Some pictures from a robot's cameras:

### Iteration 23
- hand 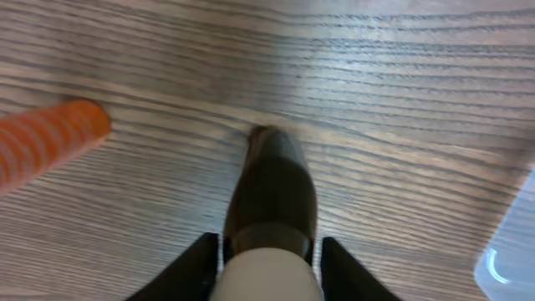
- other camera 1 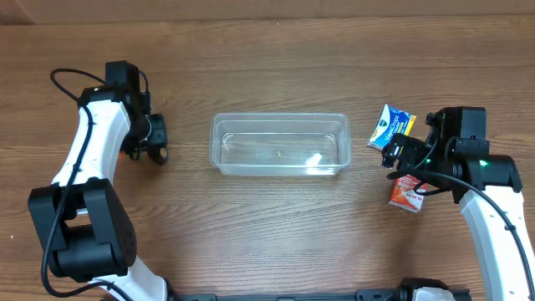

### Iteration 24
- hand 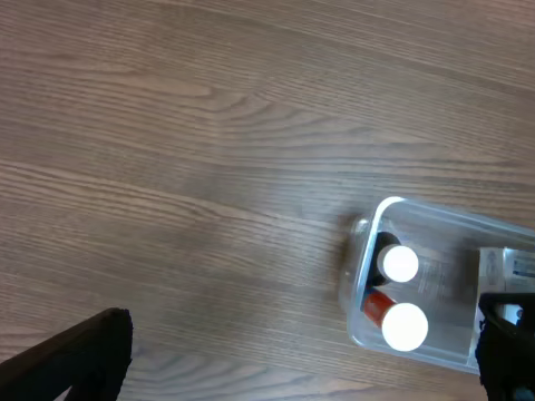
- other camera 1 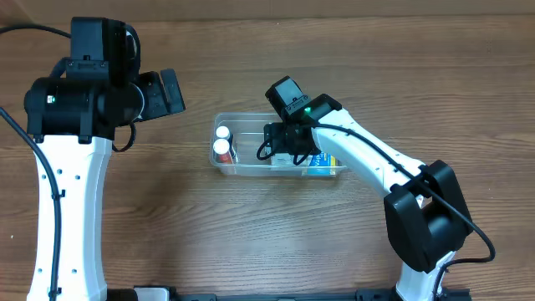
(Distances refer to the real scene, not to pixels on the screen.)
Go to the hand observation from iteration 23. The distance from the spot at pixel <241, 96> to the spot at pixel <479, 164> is 14.5 cm.
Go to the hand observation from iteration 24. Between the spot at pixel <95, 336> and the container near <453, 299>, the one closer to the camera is the spot at pixel <95, 336>.
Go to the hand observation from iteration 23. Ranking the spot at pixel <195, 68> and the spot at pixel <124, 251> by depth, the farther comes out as the spot at pixel <124, 251>.
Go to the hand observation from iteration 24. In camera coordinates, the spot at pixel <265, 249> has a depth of 39.3 cm.
